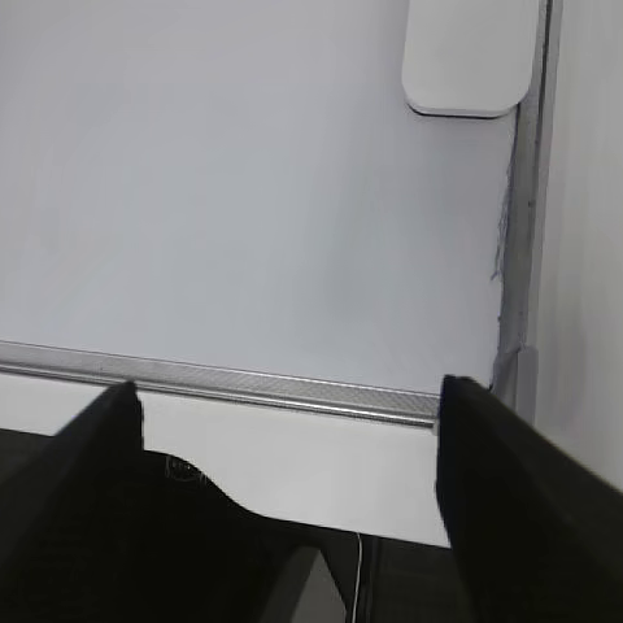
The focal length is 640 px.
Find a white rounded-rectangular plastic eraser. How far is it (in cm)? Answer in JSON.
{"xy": [469, 48], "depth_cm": 32.9}
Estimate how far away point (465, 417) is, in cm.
10.4
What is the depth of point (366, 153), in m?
0.350
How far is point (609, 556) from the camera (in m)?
0.068
